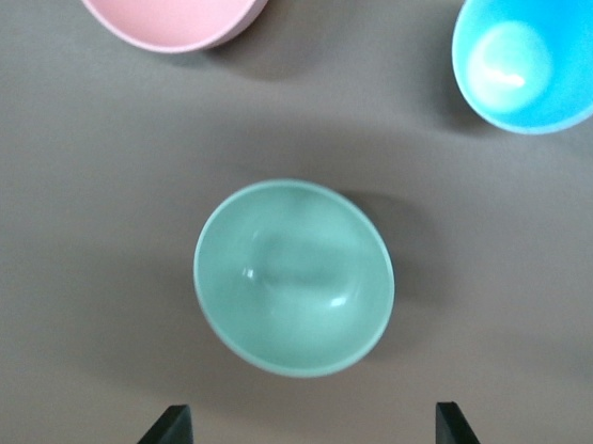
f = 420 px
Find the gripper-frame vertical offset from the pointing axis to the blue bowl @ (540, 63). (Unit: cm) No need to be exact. up 16cm
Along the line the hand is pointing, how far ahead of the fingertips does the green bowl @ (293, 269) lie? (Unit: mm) about 159mm
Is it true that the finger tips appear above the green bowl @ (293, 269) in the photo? no
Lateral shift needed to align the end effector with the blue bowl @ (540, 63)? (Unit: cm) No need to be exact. right 13cm
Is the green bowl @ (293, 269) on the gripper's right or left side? left
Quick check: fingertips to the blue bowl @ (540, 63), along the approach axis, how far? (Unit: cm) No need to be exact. about 10cm
